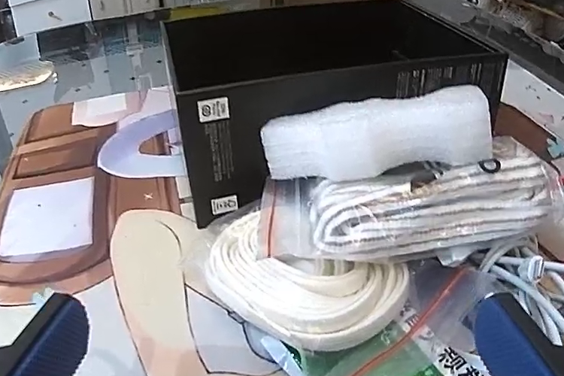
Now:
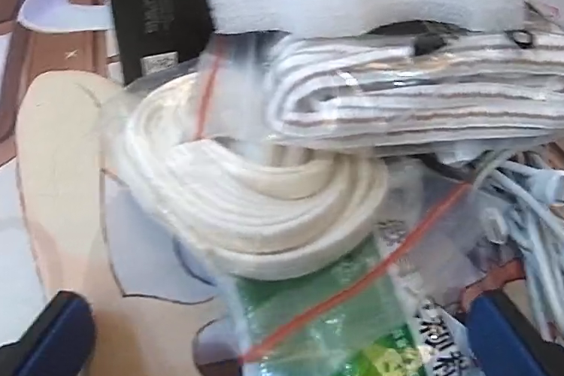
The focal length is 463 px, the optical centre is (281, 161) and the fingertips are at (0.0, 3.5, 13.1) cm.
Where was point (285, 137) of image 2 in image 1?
[327, 253]
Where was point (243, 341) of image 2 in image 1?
out of view
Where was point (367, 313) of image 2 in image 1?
[402, 364]
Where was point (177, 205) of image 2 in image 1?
[261, 306]
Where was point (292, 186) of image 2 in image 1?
[340, 287]
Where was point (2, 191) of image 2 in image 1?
[104, 301]
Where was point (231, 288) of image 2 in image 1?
[295, 361]
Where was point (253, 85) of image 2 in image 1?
[302, 217]
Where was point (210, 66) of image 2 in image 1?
[269, 205]
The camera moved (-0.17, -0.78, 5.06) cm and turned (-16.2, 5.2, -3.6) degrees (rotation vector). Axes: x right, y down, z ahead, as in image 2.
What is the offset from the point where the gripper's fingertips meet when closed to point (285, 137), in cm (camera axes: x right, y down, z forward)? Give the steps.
Same point in image 1: (327, 253)
Lens distortion: too large to triangulate
Depth ≈ 11.1 cm
Right of the camera = (x - centre x) × depth / focal length = (285 - 281) × 11.1 / 463 = 0.1 cm
Down from the camera = (y - centre y) × depth / focal length = (137 - 161) × 11.1 / 463 = -0.6 cm
From the fingertips = (right, down, depth) - fingertips = (0.1, -0.6, 11.1) - (0.0, 3.5, 13.1) = (0.1, -4.1, -2.0) cm
Between the fingers? no
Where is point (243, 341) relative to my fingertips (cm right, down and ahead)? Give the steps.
Same point in image 1: out of view, so can't triangulate
Depth ≈ 11.1 cm
Right of the camera ≈ -1.0 cm
Down from the camera ≈ 4.6 cm
From the fingertips = (right, down, depth) - fingertips = (-1.0, 4.6, 11.1) - (0.0, 3.5, 13.1) = (-1.0, 1.1, -2.0) cm
Between the fingers? yes
